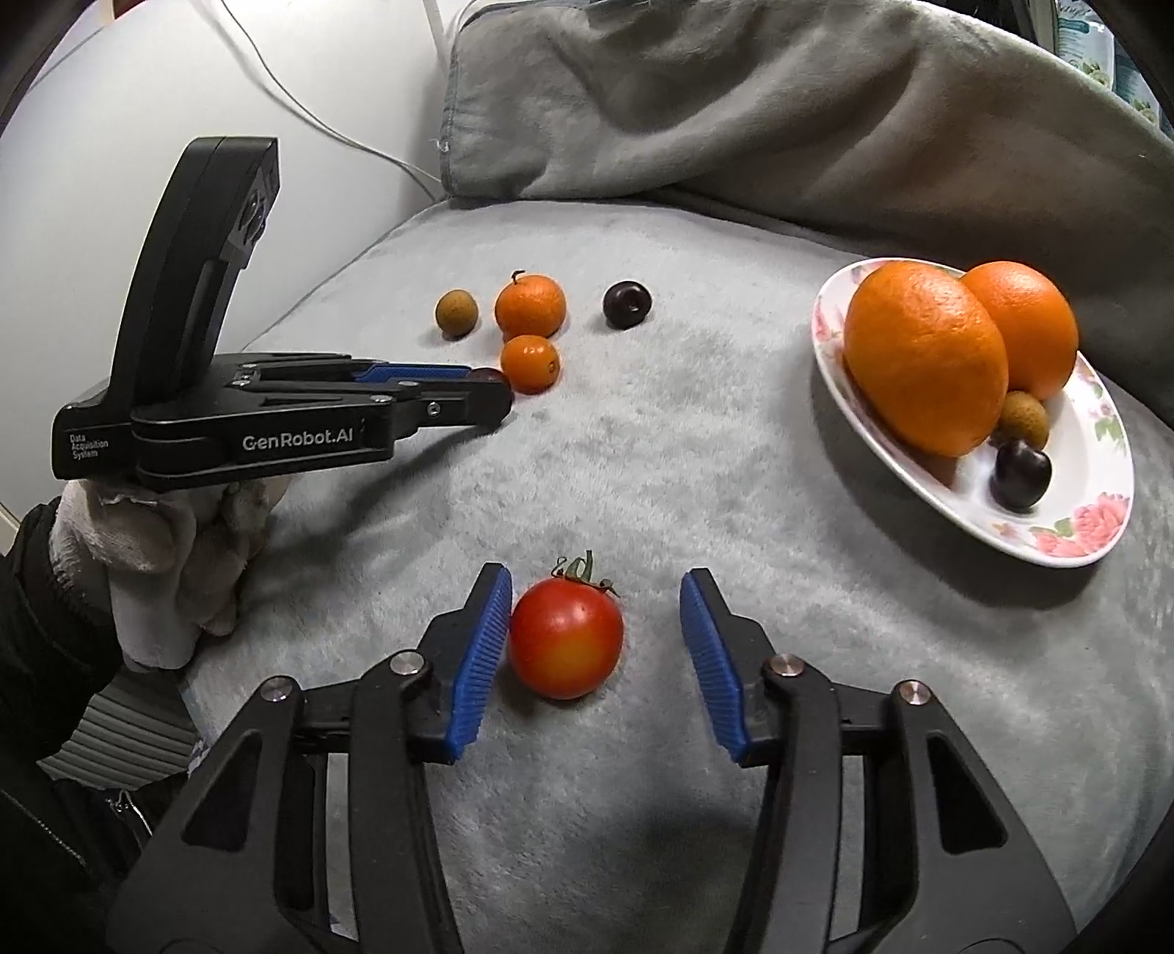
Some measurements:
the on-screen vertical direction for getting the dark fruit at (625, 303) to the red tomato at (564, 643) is down
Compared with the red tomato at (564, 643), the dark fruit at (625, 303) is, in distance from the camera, farther.
